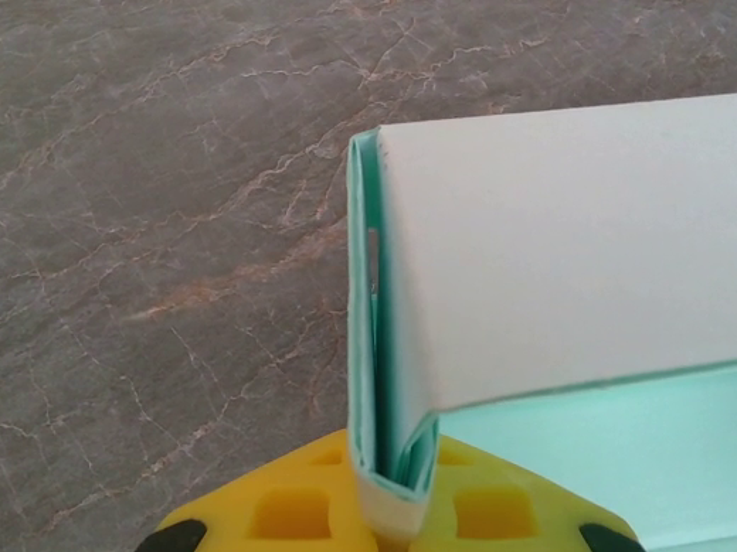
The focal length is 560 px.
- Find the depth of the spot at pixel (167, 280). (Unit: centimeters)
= 21.2
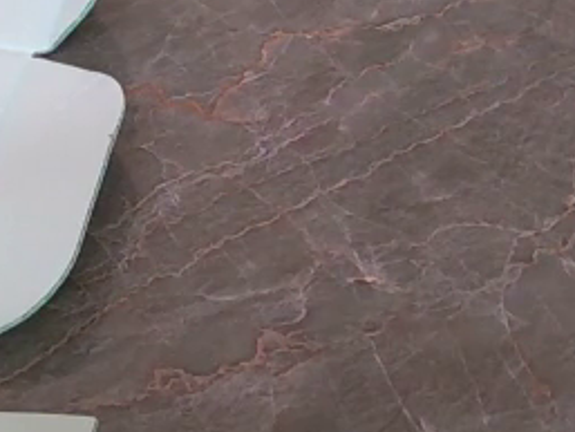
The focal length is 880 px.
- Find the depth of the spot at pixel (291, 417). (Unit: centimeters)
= 17.6
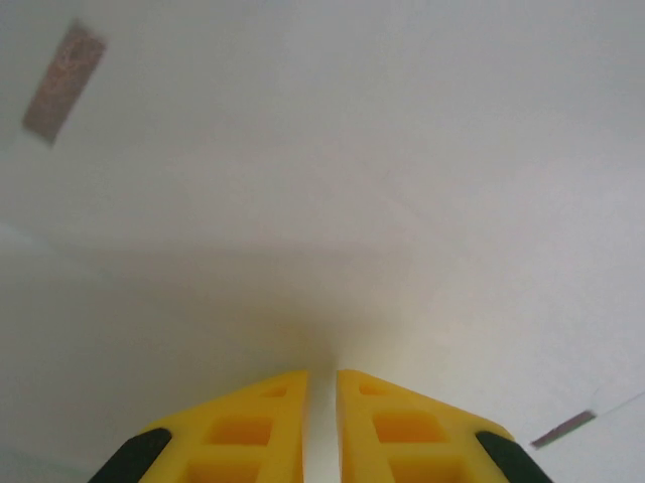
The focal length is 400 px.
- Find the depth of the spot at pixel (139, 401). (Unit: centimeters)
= 9.5
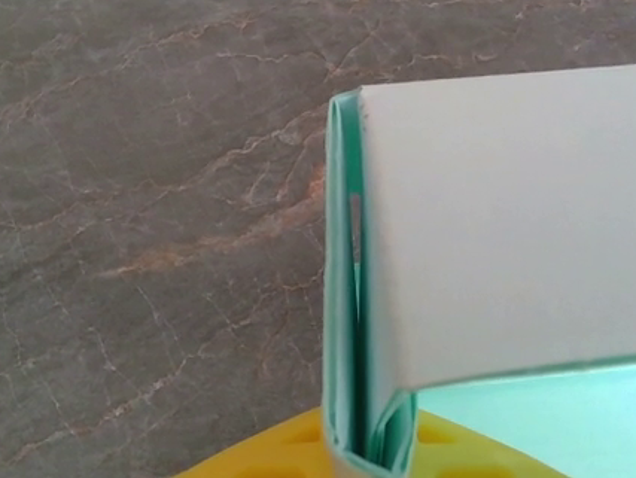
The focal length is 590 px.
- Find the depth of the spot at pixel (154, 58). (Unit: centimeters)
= 28.3
